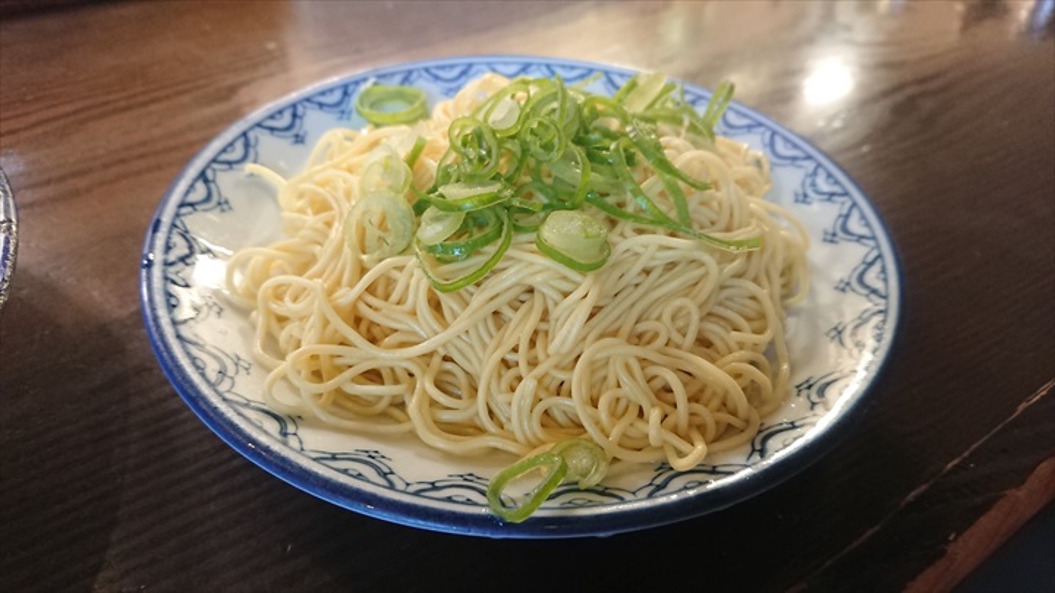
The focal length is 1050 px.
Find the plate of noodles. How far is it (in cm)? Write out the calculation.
Location: (522, 296)
Edge pixels: (141, 278), (897, 314)
Size in pixels = √((897 − 141)² + (314 − 278)²) = 757 px
Real size ≈ 21.6 cm
Distance = focal length × real size ÷ size in pixels = 1050 × 21.6 ÷ 757 = 30.0 cm
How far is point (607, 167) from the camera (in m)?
0.306
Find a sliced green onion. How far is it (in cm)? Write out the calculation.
Location: (553, 475)
Edge pixels: (488, 504), (602, 450)
Size in pixels = √((602 − 488)² + (504 − 450)²) = 126 px
Real size ≈ 3.1 cm
Distance = focal length × real size ÷ size in pixels = 1050 × 3.1 ÷ 126 = 25.8 cm
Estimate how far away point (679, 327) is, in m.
0.302
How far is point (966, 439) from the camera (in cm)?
29.5
